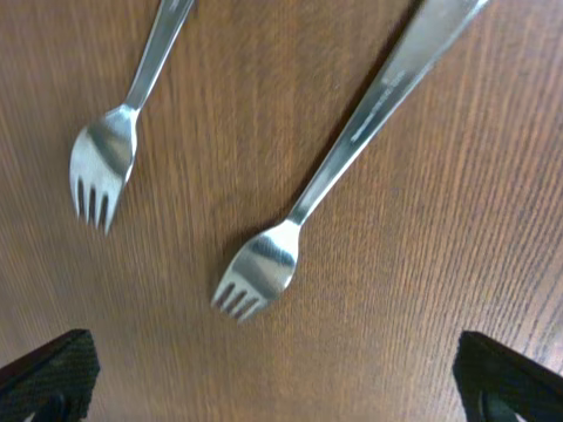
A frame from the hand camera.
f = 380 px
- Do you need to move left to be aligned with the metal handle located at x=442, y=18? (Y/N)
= N
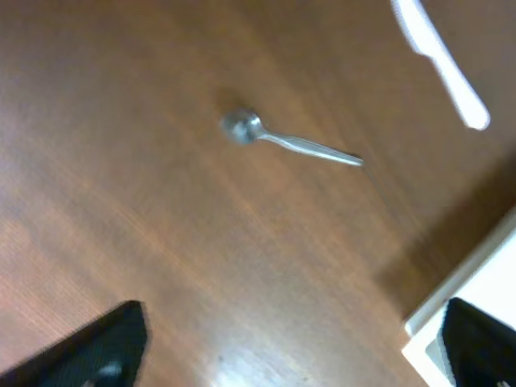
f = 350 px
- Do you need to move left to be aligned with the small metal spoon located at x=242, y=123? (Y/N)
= Y
